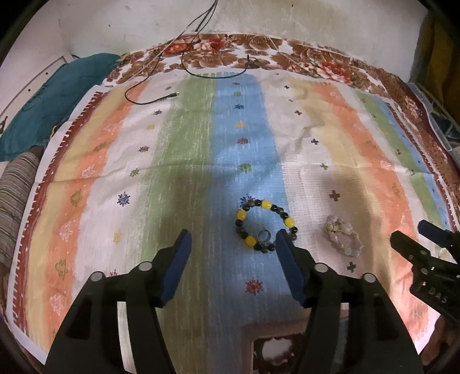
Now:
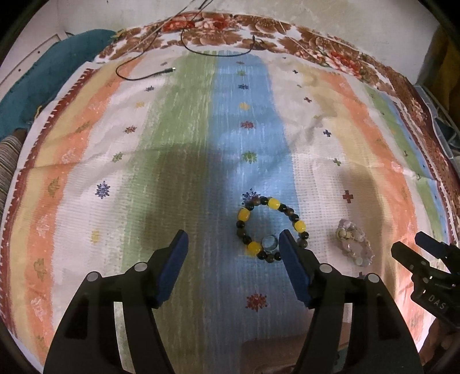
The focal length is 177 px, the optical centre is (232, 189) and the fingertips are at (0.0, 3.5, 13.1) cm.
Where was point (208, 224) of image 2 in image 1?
[211, 223]
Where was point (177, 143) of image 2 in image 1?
[185, 160]
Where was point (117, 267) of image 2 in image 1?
[136, 261]
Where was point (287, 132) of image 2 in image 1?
[278, 144]
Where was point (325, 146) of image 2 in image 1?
[312, 153]
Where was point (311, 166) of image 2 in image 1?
[299, 172]
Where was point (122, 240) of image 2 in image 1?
[141, 239]
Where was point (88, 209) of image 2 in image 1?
[110, 215]
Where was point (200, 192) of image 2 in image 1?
[204, 197]
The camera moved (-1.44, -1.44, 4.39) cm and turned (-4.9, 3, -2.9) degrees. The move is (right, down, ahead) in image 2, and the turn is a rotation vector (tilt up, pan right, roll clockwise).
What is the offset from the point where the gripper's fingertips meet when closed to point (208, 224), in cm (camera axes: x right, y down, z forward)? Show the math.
In image 1: (211, 223)
Lens distortion: small
Without the rotation = (211, 223) rotated by (4.9, -3, 2.9) degrees = (201, 206)
Disparity in y = 206 - 224 = -18 px
Pixels from centre = 206 - 189 = 17 px
Depth = (focal length * move down - pixels from centre * move ahead) / disparity = (177 * (-1.44) - 17 * 4.39) / (-18) = (-254.88 - 74.63) / (-18) = -329.51 / (-18) = 18.3 cm
Right of the camera = (x - centre x) * depth / focal length = (208 - 232) * 18.3 / 177 = -2.5 cm
Down from the camera = (y - centre y) * depth / focal length = (224 - 189) * 18.3 / 177 = 3.6 cm
Offset = (right, down, depth) - fingertips = (-2.5, 3.6, 18.3) - (0.0, 3.5, 13.1) = (-2.5, 0.1, 5.2) cm
Would the fingertips close on that exact spot? no
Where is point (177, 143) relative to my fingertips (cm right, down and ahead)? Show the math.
In image 1: (185, 160)
Lens distortion: small
Without the rotation = (185, 160) rotated by (4.9, -3, 2.9) degrees = (176, 141)
Disparity in y = 141 - 143 = -2 px, too small to triangulate
Depth ≈ 22.7 cm
Right of the camera ≈ -7.5 cm
Down from the camera ≈ -6.2 cm
Offset = (right, down, depth) - fingertips = (-7.5, -6.2, 22.7) - (0.0, 3.5, 13.1) = (-7.5, -9.7, 9.6) cm
Would the fingertips close on that exact spot? no
